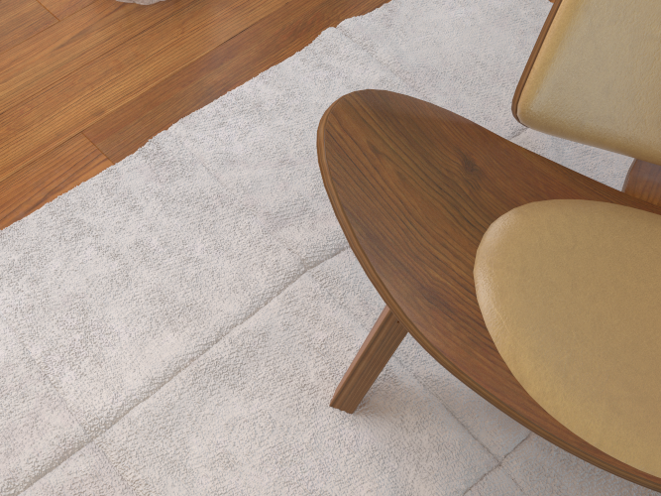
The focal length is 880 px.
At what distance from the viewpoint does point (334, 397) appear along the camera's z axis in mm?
1361

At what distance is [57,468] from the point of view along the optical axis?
1.31 meters

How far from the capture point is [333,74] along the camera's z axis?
177 cm

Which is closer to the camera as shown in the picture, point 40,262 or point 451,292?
point 451,292

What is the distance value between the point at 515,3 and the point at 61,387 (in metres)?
1.23

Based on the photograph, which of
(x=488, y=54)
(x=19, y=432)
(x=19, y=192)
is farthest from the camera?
(x=488, y=54)

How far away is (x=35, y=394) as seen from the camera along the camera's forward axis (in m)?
1.37

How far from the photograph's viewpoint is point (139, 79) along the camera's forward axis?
175cm

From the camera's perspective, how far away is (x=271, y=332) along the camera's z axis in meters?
1.44

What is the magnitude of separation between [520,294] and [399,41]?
910mm

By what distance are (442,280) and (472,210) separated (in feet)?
0.45

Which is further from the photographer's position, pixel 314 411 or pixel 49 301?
pixel 49 301

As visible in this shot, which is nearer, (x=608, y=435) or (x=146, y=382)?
(x=608, y=435)

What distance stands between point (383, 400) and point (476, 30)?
2.84 ft

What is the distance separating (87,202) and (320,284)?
45 cm

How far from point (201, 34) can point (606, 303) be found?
1.08m

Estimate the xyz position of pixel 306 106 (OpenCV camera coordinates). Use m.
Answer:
(-0.05, -0.28, 1.72)

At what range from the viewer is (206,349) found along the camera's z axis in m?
1.42

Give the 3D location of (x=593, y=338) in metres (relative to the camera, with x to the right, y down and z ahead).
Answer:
(0.31, 0.11, 1.06)

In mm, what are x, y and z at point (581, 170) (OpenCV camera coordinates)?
(469, -146, 1649)

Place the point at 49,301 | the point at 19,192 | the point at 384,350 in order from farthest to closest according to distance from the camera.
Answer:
the point at 19,192 > the point at 49,301 > the point at 384,350

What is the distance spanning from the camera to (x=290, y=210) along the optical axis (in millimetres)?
1576

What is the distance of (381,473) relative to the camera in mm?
1322
